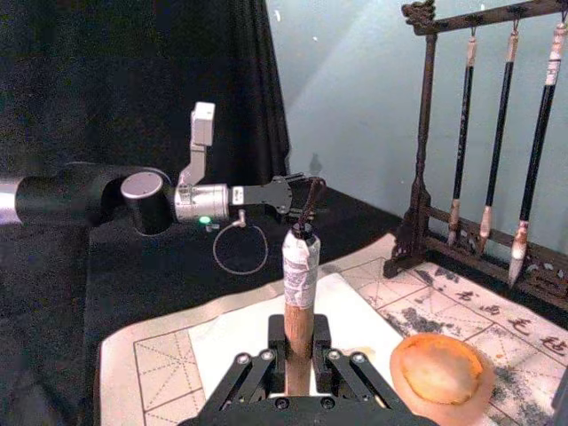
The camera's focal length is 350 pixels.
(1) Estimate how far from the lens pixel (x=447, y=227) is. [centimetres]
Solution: 60.9
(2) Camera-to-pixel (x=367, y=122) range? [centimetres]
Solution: 76.1
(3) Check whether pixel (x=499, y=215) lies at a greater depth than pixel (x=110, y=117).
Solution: nope
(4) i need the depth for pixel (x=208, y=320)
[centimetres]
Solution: 48.0
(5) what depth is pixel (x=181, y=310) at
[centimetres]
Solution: 50.7
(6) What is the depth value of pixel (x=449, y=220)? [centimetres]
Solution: 45.1
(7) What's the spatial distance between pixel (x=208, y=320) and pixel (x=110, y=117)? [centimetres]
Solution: 66.8
